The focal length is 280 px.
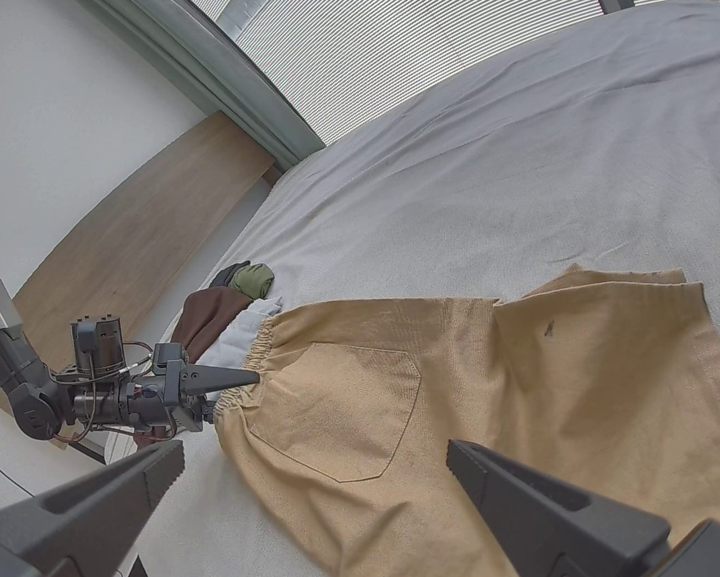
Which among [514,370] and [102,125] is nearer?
[514,370]

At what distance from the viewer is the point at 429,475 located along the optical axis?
17.7 centimetres

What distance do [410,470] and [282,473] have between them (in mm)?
105

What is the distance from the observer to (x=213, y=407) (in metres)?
0.283

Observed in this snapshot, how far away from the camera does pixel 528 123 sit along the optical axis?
0.384 metres

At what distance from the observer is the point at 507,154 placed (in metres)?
0.364

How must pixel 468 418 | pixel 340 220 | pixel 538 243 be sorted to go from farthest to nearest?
pixel 340 220 > pixel 538 243 > pixel 468 418

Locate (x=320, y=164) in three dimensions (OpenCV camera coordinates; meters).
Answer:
(-0.140, -0.467, 1.022)

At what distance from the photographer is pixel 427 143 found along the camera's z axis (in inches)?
21.72

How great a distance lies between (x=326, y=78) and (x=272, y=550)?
1463 millimetres

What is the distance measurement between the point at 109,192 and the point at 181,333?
743 millimetres

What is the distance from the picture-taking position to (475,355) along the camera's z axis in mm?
196

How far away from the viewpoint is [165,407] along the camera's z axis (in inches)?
8.72

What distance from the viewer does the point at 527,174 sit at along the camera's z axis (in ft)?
1.033

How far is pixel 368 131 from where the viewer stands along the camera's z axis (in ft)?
3.082

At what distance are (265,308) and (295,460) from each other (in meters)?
0.298

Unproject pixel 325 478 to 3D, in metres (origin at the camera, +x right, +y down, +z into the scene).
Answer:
(-0.021, 0.139, 0.184)

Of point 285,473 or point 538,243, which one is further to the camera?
point 538,243

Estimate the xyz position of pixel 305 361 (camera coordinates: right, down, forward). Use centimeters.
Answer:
(-5.6, 7.7, 28.9)

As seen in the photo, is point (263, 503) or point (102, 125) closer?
point (263, 503)

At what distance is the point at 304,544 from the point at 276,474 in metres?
0.063

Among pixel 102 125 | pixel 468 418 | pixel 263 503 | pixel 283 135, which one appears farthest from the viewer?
pixel 283 135

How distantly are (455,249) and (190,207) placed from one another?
3.476ft
